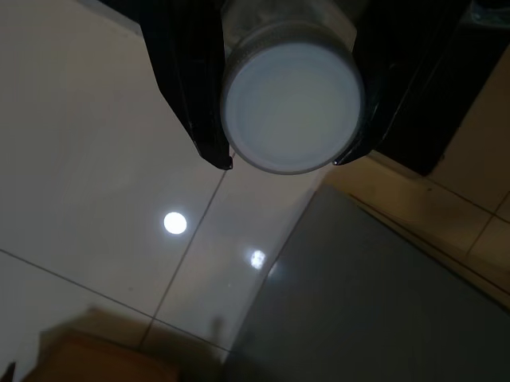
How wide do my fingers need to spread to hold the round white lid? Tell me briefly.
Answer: For the round white lid, the width is 33 mm.
